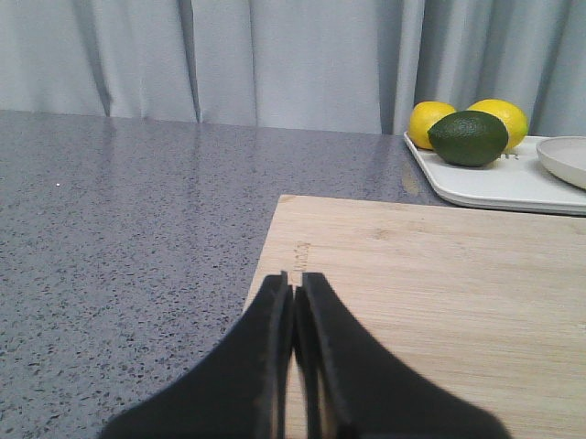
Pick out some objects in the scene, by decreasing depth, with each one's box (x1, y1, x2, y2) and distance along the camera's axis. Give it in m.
white bowl: [537, 136, 586, 189]; 0.573 m
yellow lemon: [407, 102, 456, 149]; 0.573 m
yellow lemon: [468, 99, 528, 150]; 0.565 m
white tray: [404, 133, 586, 216]; 0.490 m
wooden cutting board: [247, 195, 586, 439]; 0.249 m

